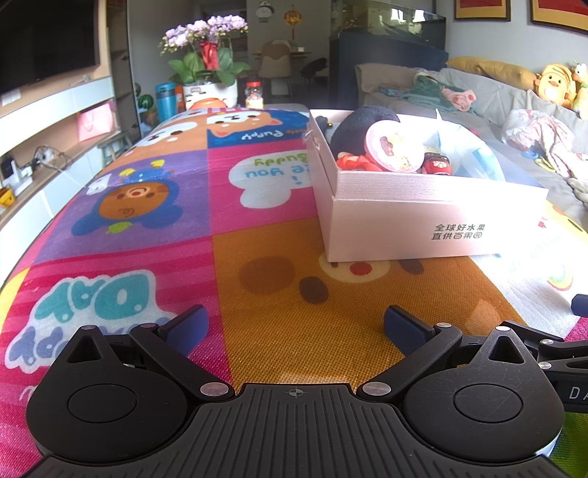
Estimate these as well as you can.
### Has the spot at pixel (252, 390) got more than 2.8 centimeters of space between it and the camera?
yep

